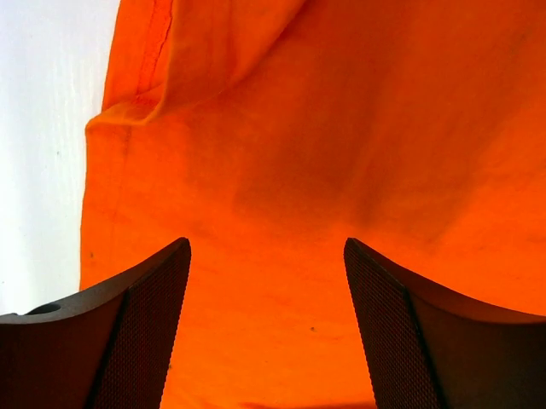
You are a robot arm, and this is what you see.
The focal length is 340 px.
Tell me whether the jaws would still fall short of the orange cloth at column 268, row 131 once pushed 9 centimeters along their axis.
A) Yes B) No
B
